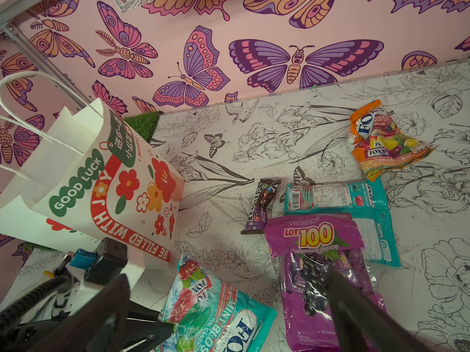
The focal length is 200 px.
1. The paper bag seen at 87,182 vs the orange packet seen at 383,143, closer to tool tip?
the paper bag
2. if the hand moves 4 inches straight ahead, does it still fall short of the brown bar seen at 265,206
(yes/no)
yes
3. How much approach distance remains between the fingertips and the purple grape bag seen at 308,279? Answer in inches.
~4.8 inches
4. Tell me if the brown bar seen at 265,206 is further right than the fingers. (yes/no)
yes
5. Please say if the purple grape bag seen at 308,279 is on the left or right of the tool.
right
